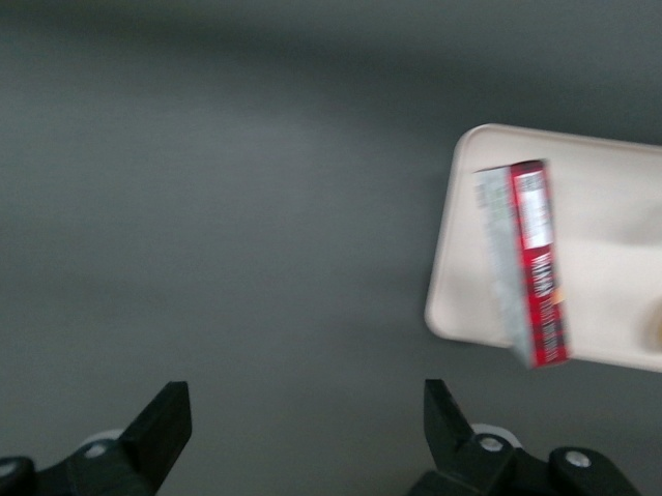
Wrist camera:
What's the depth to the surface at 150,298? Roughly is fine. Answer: 55 cm
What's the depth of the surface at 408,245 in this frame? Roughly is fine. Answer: 51 cm
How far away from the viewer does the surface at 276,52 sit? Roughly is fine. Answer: 49 cm
